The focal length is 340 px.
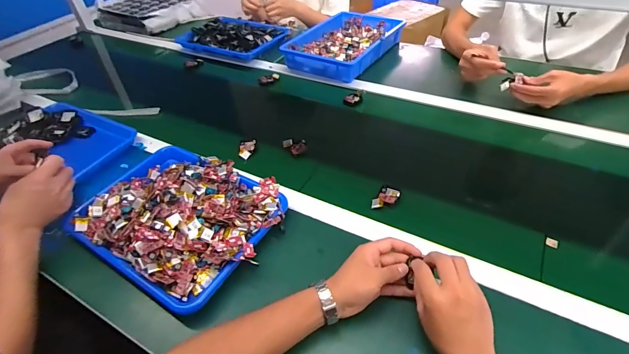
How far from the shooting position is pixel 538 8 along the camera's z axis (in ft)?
2.876

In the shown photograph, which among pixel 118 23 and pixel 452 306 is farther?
pixel 118 23

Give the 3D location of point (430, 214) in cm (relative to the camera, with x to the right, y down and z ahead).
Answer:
(20.6, 6.6, 60.8)

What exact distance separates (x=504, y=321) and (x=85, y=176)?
2.560 ft

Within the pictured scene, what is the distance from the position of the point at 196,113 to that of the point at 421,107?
0.586 metres

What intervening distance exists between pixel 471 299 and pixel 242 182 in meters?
0.415

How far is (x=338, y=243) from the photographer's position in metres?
0.559

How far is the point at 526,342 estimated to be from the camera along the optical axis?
1.451 ft

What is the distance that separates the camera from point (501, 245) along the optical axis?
1.868ft

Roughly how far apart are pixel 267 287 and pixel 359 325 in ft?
0.505

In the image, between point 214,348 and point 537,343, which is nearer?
point 214,348

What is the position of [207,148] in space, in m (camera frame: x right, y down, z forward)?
(-0.304, -0.083, 0.981)

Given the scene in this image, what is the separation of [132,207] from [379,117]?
0.573 m

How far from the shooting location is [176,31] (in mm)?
1289

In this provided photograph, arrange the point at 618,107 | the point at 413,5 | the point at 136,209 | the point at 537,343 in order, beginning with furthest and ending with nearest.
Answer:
the point at 413,5
the point at 618,107
the point at 136,209
the point at 537,343

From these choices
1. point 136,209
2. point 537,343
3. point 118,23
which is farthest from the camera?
point 118,23

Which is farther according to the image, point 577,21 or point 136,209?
point 577,21

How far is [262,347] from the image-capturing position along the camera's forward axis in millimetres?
410

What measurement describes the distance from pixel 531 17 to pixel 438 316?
917 millimetres

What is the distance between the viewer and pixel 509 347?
43.9cm

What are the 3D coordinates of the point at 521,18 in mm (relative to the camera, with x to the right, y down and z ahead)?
(571, -438, 950)

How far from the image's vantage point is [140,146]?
780 millimetres

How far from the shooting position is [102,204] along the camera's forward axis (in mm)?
596
